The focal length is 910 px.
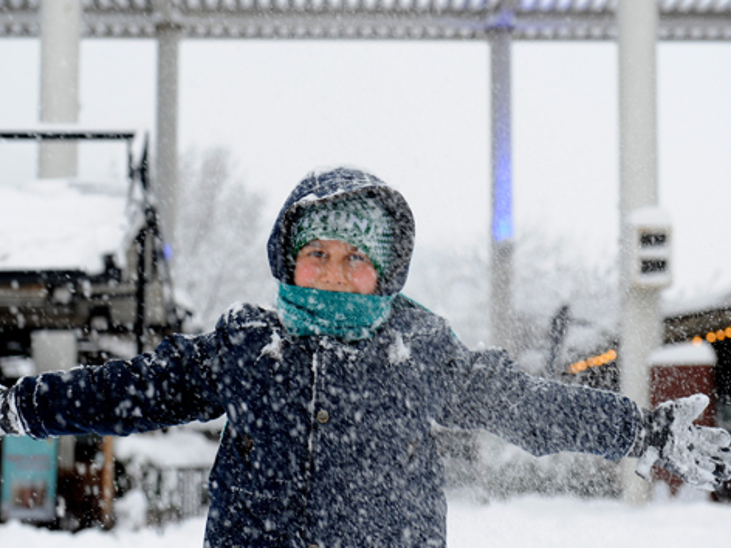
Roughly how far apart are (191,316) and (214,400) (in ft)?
29.9

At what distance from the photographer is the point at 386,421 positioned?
2.12 meters

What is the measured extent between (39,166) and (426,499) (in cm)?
951

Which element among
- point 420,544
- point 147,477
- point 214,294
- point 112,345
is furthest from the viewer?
point 214,294

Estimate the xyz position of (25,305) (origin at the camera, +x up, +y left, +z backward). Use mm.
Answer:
(-248, 2657, -7060)

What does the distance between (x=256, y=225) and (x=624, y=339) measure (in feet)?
80.9

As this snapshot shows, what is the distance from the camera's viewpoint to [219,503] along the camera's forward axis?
2097 mm

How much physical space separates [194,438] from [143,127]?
30.1ft

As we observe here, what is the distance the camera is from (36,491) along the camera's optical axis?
23.9ft

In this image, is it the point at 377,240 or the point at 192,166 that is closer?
the point at 377,240

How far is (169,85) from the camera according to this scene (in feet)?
59.4

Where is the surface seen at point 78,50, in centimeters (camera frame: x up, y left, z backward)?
(274, 352, -1110)

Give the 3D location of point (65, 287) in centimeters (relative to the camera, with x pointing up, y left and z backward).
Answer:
(-10, 217, -655)

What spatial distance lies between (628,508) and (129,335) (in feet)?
17.8

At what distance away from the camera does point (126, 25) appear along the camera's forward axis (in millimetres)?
18925

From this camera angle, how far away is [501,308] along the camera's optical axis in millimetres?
18127

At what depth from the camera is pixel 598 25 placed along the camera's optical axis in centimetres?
1935

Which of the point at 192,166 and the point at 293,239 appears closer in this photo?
the point at 293,239

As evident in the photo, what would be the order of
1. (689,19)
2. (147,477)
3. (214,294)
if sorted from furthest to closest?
(214,294), (689,19), (147,477)

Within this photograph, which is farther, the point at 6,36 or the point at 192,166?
the point at 192,166

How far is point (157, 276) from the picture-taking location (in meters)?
8.19

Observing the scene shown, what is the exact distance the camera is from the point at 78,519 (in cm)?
748

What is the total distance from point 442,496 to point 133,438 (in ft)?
32.1
